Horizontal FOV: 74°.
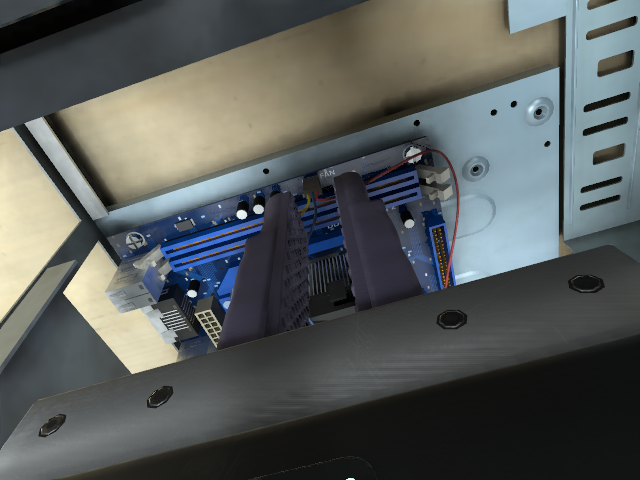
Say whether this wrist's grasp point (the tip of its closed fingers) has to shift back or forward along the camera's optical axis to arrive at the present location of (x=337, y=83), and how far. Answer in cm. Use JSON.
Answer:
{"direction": "forward", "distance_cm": 2.7}

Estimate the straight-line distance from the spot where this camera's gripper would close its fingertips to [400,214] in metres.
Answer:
0.064

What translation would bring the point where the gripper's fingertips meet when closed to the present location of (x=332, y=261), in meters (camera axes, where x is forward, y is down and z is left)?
(0.042, 0.025, -0.007)

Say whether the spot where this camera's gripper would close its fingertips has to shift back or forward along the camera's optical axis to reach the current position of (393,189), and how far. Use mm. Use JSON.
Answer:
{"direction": "forward", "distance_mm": 30}

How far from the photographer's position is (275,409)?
2.46 inches

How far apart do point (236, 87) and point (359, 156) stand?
0.227 ft

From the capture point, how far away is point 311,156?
21.9cm

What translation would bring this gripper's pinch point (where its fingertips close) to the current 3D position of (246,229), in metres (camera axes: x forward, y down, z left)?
(0.038, 0.008, 0.038)

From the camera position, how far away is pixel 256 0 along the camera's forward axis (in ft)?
0.145

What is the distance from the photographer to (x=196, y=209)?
222 mm

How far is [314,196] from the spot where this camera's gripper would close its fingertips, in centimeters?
2.4

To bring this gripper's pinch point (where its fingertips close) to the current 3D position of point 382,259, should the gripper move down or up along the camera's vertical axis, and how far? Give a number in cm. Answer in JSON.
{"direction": "down", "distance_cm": 1.9}

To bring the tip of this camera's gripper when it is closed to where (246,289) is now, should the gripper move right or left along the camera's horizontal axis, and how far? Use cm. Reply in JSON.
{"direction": "left", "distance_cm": 2.0}

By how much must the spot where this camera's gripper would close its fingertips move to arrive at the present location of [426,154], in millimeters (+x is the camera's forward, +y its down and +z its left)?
(28, -29, -53)

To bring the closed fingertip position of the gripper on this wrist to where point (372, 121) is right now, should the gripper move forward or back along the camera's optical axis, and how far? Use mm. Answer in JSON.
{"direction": "forward", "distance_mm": 34}

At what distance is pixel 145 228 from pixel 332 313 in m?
0.110

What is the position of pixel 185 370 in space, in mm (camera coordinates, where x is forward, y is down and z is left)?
(77, 24, 24)

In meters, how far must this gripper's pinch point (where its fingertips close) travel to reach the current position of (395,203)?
0.052

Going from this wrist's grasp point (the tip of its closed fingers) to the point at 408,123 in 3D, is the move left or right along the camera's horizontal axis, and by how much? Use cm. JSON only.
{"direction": "right", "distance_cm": 4.4}
